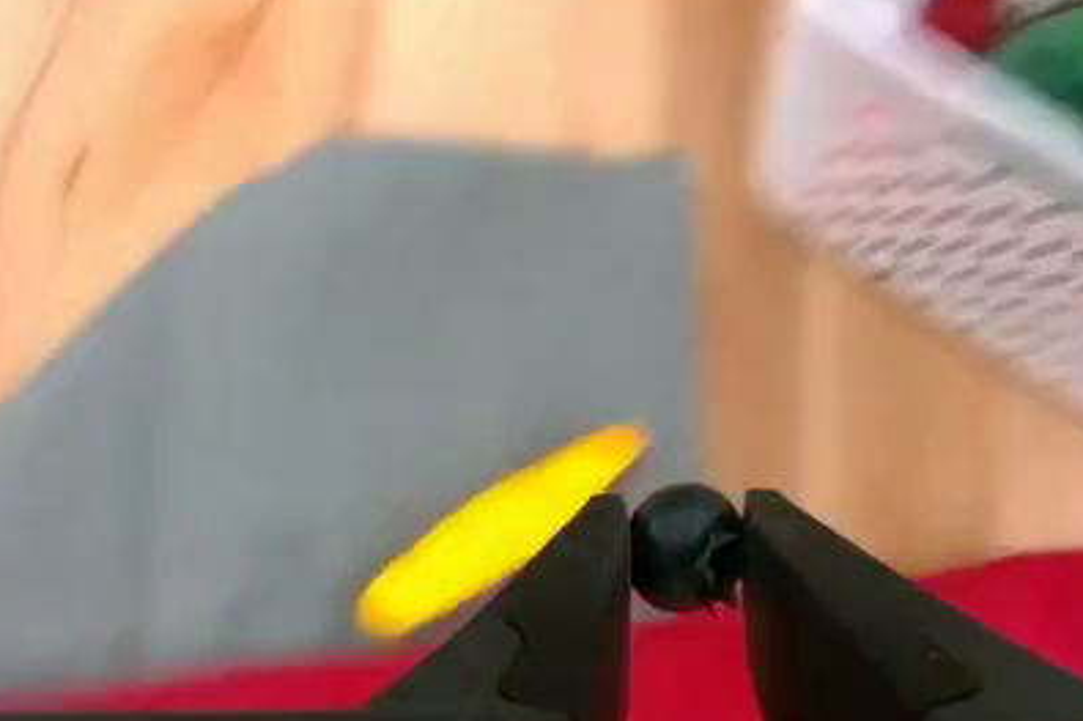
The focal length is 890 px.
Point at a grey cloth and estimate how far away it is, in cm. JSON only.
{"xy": [261, 398], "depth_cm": 19.3}
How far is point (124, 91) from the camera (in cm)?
21.3
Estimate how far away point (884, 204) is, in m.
0.175
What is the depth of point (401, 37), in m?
0.220
